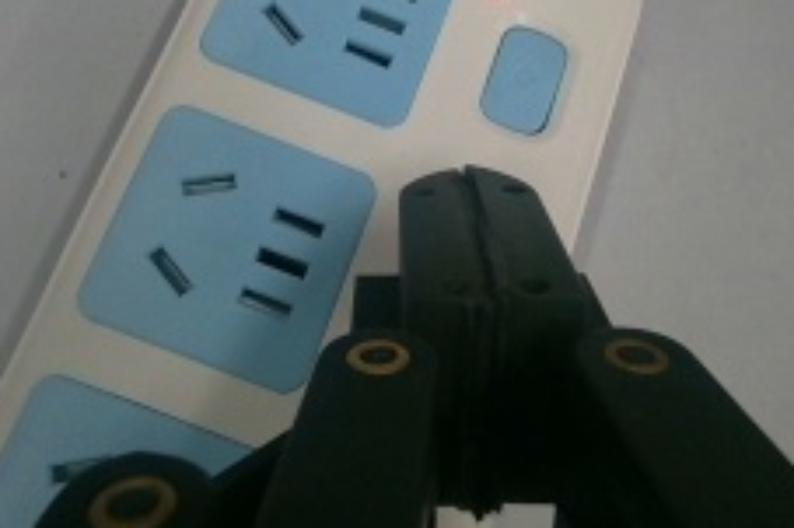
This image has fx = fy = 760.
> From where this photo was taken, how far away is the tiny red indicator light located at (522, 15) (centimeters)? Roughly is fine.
13 cm
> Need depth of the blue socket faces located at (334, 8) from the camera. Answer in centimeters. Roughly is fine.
12 cm
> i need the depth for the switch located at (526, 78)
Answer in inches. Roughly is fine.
5 in
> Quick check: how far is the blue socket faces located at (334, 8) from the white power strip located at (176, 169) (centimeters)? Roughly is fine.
4 cm
